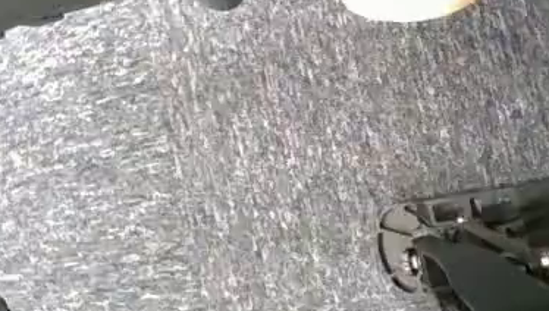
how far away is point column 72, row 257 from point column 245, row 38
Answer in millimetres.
447
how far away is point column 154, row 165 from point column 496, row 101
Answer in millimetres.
453
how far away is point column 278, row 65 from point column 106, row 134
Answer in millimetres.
300
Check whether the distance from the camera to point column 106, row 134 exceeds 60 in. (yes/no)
No.
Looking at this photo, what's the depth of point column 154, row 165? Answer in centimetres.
84
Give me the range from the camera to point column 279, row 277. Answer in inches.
29
